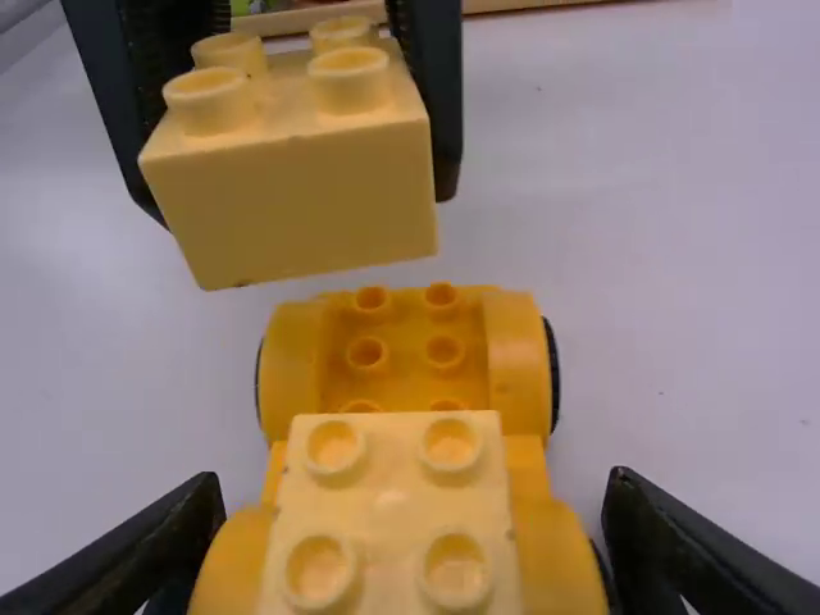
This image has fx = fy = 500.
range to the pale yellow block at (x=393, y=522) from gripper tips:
33 millimeters
